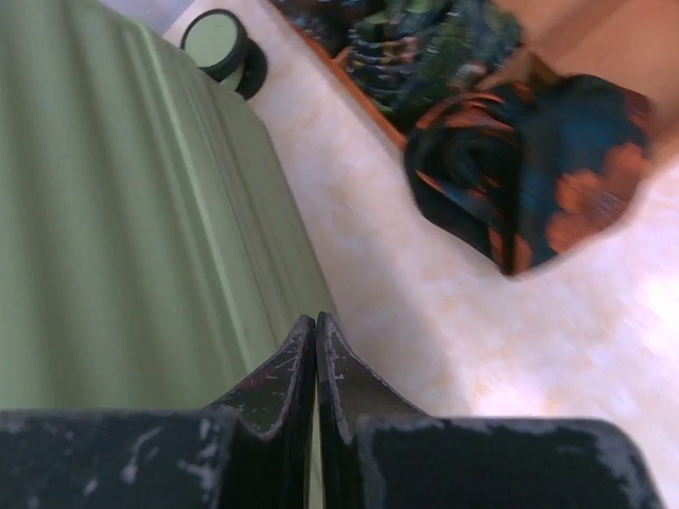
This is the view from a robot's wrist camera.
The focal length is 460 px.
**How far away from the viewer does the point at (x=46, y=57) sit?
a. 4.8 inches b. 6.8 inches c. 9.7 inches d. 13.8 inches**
b. 6.8 inches

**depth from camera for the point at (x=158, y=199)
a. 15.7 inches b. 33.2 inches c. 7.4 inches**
c. 7.4 inches

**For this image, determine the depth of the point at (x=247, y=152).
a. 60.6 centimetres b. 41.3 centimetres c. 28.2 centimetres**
c. 28.2 centimetres

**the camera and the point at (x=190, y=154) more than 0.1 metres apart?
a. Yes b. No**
a. Yes

